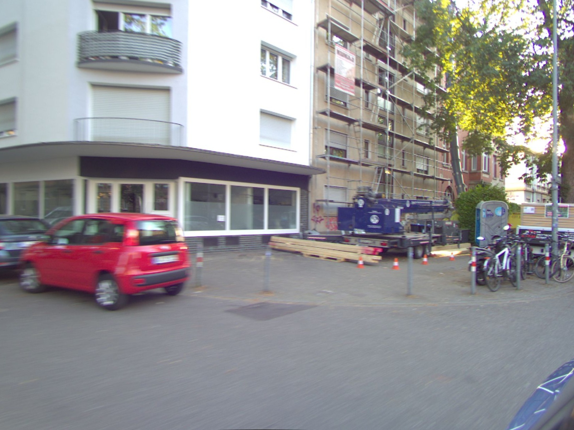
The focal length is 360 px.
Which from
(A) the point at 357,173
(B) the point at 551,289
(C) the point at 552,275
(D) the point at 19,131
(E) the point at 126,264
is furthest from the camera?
(A) the point at 357,173

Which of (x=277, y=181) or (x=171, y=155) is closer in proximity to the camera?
(x=171, y=155)

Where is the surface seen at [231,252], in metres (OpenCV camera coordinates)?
(-2.02, 1.32, 12.97)

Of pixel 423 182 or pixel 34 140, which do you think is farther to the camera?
pixel 423 182

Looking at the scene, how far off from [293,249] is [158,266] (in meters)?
8.36

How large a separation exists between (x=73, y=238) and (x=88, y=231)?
1.02 feet

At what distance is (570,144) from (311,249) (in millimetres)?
13375

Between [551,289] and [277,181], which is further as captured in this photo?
[277,181]

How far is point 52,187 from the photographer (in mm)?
14643

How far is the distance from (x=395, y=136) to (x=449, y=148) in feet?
31.2

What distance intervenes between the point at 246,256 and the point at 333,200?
6.25 meters

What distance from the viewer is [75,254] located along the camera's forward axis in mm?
5897

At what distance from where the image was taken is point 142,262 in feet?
18.4

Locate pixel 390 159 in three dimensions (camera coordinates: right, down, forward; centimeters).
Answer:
(630, -328, 2215)

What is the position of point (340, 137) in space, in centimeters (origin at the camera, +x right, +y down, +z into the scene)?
(280, -390, 1879)

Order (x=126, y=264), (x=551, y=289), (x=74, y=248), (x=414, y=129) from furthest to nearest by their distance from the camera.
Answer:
(x=414, y=129)
(x=551, y=289)
(x=74, y=248)
(x=126, y=264)

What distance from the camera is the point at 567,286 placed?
8986 millimetres

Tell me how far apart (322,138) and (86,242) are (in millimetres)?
13283

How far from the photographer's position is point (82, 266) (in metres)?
5.77

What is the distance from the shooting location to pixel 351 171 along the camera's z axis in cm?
1923

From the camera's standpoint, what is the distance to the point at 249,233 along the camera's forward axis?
1428 cm

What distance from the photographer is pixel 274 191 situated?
1815cm

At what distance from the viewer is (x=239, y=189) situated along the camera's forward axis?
49.1ft
